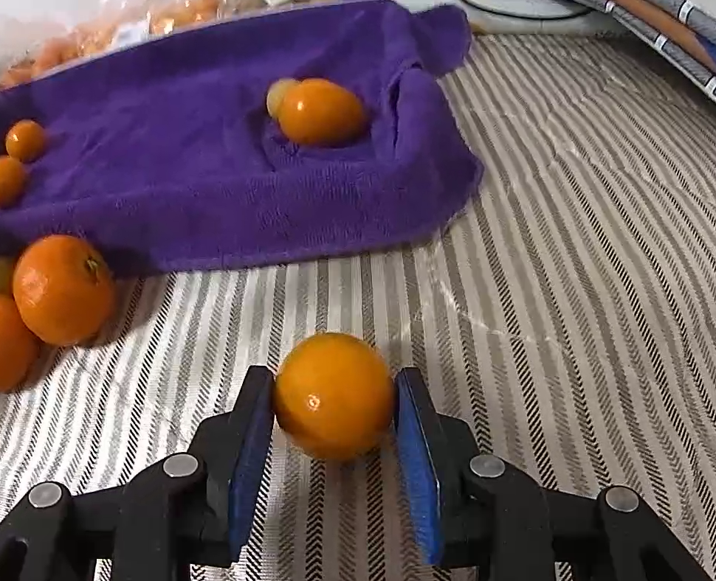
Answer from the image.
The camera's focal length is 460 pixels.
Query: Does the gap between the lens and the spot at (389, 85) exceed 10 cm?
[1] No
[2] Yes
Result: 2
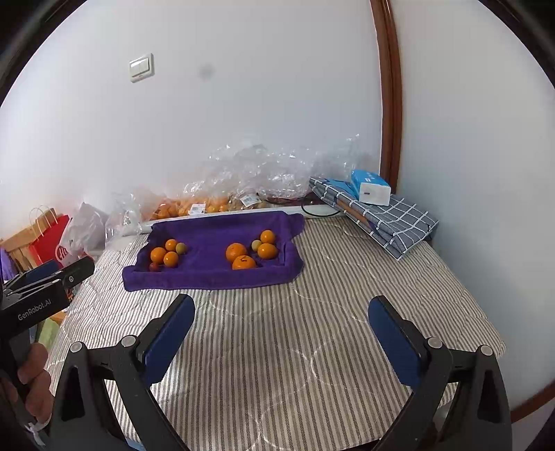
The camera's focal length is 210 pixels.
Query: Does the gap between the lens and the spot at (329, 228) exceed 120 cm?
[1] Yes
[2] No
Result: 2
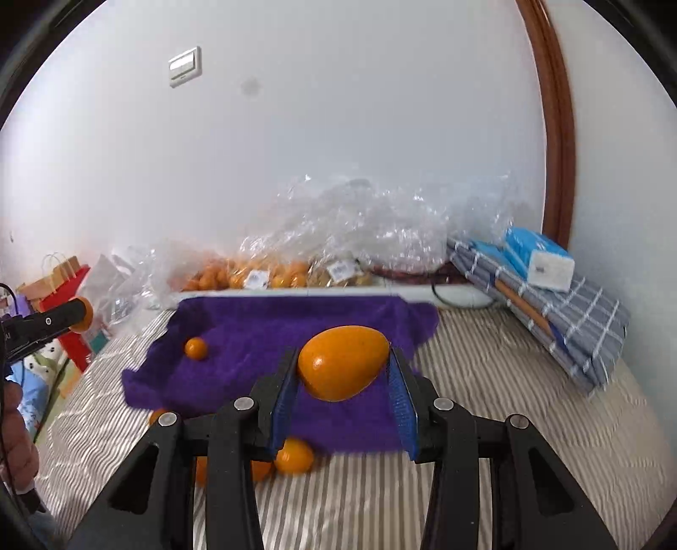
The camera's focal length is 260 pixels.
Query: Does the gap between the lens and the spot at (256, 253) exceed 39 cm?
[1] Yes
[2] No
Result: 1
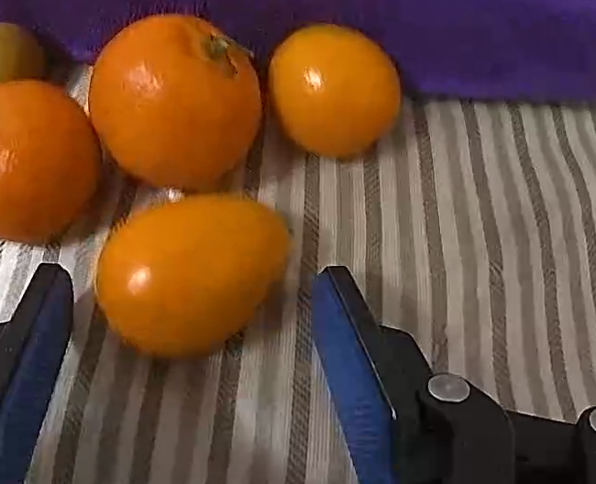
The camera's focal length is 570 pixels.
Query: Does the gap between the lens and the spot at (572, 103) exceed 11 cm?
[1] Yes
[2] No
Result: 1
